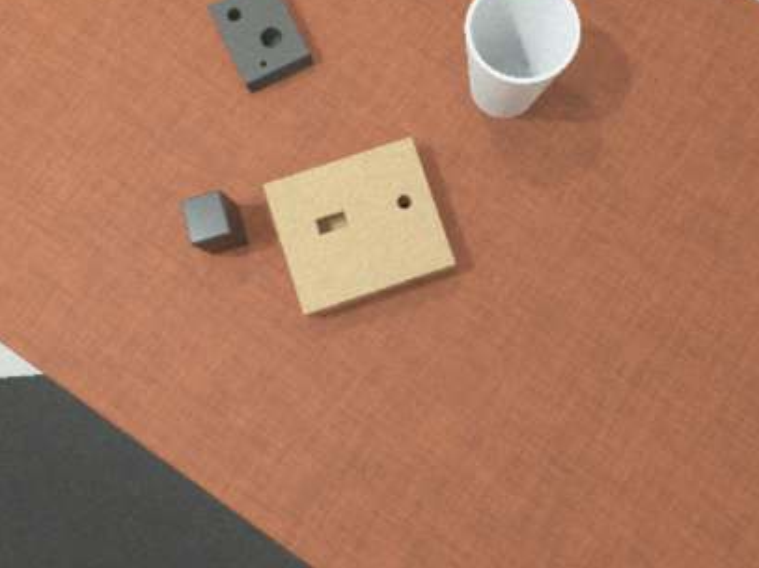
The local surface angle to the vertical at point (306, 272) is 90°.
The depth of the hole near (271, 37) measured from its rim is 1.4 cm.
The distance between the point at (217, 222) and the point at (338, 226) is 9.0 cm.
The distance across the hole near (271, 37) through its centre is 1.8 cm.
